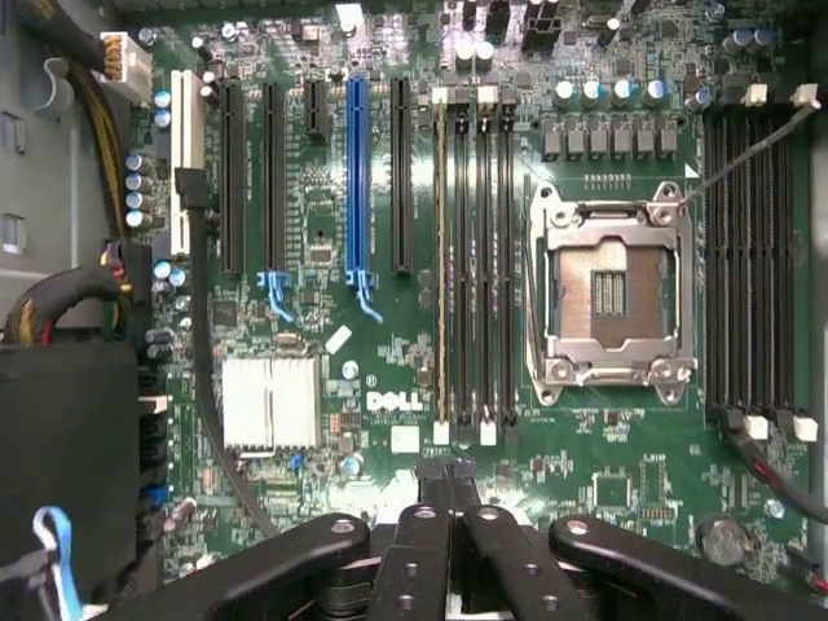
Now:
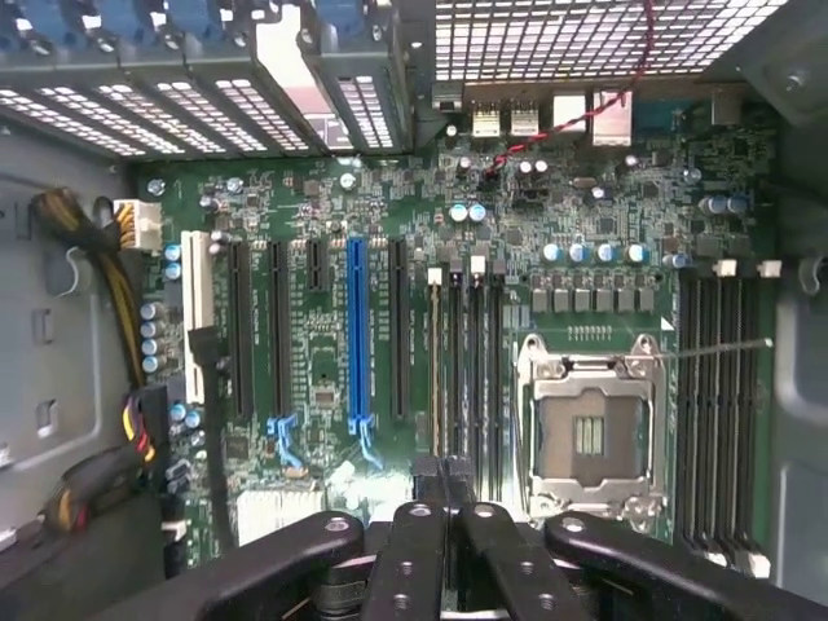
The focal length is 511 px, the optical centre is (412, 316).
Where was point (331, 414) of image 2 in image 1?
[328, 274]
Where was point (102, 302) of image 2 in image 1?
[84, 142]
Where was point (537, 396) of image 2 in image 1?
[551, 246]
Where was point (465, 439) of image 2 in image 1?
[472, 298]
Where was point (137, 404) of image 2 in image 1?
[117, 248]
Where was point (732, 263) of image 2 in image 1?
[763, 87]
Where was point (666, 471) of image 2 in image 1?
[696, 334]
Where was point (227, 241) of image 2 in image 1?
[220, 85]
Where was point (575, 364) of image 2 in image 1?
[592, 212]
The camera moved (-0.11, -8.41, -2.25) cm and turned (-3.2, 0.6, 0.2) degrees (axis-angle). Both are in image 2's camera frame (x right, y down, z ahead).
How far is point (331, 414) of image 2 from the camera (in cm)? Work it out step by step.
Same point in image 1: (328, 274)
Lens distortion: small
Corrected for the turn = (328, 274) rotated by (3.2, -0.6, -0.2) degrees = (322, 245)
Disparity in y = 245 − 414 = -169 px
Pixels from centre = 245 − 316 = -71 px
Depth = (focal length × move down − pixels from centre × move ahead) / disparity = (511 × (-8.41) − (-71) × (-2.25)) / (-169) = (-4297.51 − 159.75) / (-169) = -4457.26 / (-169) = 26.4 cm
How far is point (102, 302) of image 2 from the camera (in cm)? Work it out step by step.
Same point in image 1: (84, 142)
Lens distortion: small
Corrected for the turn = (84, 142) rotated by (3.2, -0.6, -0.2) degrees = (69, 109)
Disparity in y = 109 − 302 = -193 px
Pixels from centre = 109 − 316 = -207 px
Depth = (focal length × move down − pixels from centre × move ahead) / disparity = (511 × (-8.41) − (-207) × (-2.25)) / (-193) = (-4297.51 − 465.75) / (-193) = -4763.26 / (-193) = 24.7 cm
